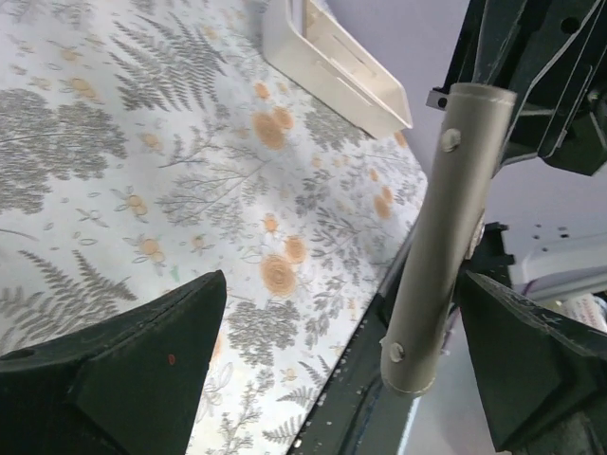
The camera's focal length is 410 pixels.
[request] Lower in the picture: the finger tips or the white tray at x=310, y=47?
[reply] the finger tips
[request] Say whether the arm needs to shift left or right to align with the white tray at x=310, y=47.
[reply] left
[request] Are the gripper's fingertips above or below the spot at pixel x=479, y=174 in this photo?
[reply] below
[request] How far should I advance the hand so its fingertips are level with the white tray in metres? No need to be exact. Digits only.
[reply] 0.40
